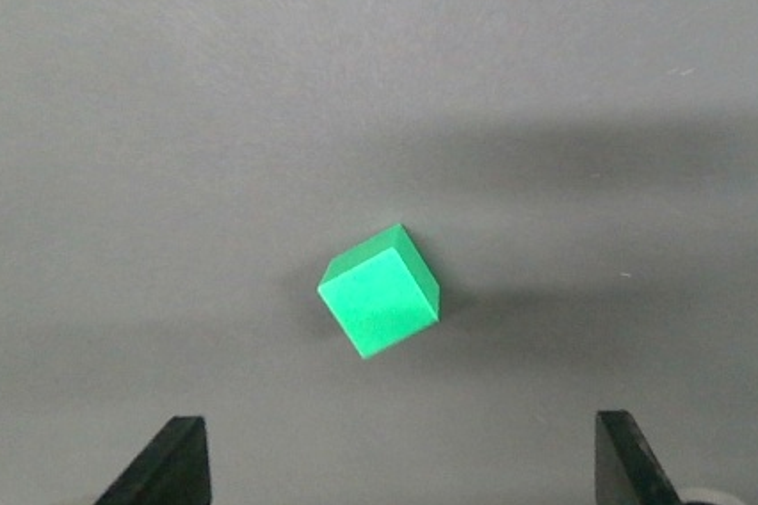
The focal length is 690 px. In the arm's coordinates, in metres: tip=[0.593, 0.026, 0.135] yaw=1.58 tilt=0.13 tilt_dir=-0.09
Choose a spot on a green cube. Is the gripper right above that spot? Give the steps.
Green cube: pixel (378, 287)
Going straight down, the gripper lands at: (425, 303)
Error right in the picture: about -0.018 m
Error up in the picture: about 0.007 m
Picture right, in the arm's axes = (cos(yaw), sin(yaw)) = (cos(1.58), sin(1.58)) = (-0.009, 1.000)
Picture up, in the arm's axes = (-sin(yaw), cos(yaw)) = (-1.000, -0.009)
Move = error right * picture right + error up * picture up = -0.018 * (-0.009, 1.000) + 0.007 * (-1.000, -0.009) = (-0.007, -0.018) m
Target = tip + move = (0.593, 0.026) + (-0.007, -0.018) = (0.586, 0.008) m
Distance to move = sqrt((-0.007)^2 + (-0.018)^2) = 0.019 m
Lined up (within 0.02 m)? 0.019 < 0.02, so yes
